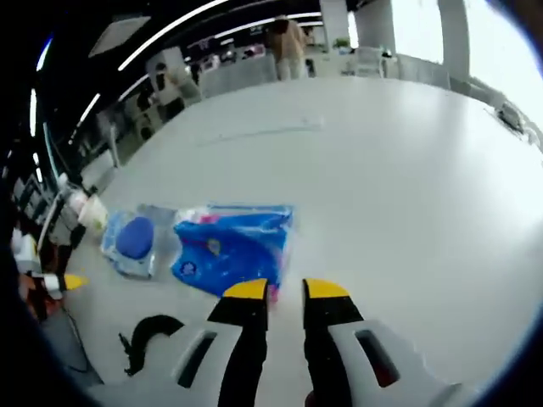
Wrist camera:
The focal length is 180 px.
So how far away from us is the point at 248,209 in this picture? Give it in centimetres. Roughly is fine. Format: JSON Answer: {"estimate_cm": 22}
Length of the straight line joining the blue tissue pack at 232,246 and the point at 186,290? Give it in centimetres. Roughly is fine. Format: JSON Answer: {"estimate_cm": 8}
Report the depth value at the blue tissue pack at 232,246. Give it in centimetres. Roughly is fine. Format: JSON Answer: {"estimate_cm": 17}
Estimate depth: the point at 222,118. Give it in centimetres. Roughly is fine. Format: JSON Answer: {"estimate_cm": 50}
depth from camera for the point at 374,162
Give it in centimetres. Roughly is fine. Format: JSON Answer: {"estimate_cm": 23}
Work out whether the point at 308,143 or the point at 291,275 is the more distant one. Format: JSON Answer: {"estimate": "point at 308,143"}
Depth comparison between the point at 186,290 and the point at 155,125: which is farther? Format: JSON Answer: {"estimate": "point at 155,125"}
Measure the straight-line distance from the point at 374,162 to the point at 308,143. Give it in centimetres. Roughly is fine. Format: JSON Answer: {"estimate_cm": 12}
